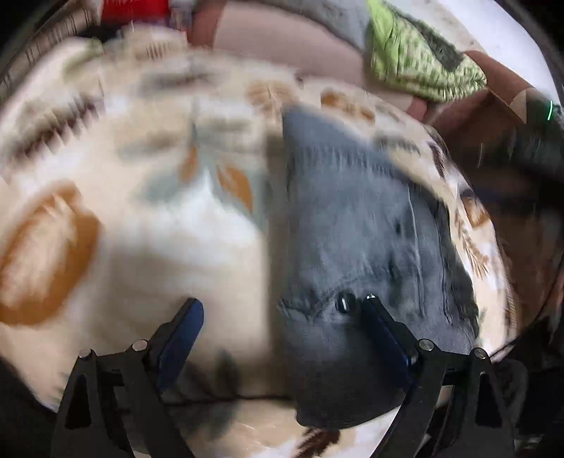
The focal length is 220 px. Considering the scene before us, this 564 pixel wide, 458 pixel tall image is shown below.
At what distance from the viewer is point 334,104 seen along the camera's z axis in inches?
13.16

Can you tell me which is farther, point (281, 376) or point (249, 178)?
point (249, 178)

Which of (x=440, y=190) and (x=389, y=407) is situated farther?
(x=440, y=190)

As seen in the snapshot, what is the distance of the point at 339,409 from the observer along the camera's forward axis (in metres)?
0.077

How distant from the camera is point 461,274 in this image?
0.132 m

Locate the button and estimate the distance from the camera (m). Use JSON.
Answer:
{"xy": [343, 302], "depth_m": 0.106}

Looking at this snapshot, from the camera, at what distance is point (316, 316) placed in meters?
0.102

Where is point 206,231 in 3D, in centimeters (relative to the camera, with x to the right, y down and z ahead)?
(-4.9, -0.7, 13.8)

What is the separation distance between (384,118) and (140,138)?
1.596 feet

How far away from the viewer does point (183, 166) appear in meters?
0.156

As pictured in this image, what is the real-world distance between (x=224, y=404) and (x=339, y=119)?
0.378 meters

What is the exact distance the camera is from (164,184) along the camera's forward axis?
0.143 meters

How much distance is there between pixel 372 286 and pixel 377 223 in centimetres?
4.1

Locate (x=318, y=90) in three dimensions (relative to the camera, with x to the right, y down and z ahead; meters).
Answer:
(0.075, -0.305, 0.351)

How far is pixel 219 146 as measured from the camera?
0.594ft

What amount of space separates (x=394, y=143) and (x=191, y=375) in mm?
428

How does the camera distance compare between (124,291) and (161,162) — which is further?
(161,162)

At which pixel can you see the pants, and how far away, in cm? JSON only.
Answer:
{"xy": [356, 226], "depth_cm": 12.3}

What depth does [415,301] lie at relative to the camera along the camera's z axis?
0.113 m
